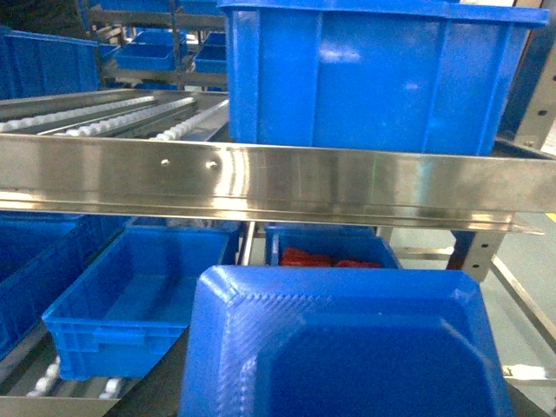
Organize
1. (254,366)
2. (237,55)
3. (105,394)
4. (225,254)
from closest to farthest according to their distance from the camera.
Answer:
1. (254,366)
2. (237,55)
3. (105,394)
4. (225,254)

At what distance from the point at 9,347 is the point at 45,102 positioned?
1.869 feet

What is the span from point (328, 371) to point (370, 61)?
0.378 metres

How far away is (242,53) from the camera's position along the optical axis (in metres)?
0.377

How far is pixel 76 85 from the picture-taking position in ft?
3.553

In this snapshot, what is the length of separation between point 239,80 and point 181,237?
0.739 m

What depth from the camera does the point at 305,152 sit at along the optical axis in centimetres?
39.8

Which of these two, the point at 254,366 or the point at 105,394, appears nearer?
the point at 254,366

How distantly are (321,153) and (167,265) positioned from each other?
82.4cm

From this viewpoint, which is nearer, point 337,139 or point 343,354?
point 343,354

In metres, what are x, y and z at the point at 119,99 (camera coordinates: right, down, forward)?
(-0.545, -0.386, 1.141)

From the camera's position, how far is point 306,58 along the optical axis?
376 millimetres

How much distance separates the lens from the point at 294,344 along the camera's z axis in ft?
0.209

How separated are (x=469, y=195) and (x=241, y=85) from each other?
303 millimetres

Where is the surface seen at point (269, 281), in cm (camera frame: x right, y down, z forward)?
(-0.4, 1.4, 7.5)

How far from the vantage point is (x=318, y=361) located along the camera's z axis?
0.065 metres

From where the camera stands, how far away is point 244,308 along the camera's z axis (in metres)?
0.070

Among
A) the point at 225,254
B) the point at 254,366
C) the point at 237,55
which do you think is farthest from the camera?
the point at 225,254

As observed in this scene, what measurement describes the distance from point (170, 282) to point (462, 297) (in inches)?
42.41

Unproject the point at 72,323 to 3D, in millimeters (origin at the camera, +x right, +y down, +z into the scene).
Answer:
(-406, 203, 663)

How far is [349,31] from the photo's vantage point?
0.364 meters

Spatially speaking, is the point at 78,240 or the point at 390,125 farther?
the point at 78,240

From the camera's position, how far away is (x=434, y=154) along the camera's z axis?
1.329 ft
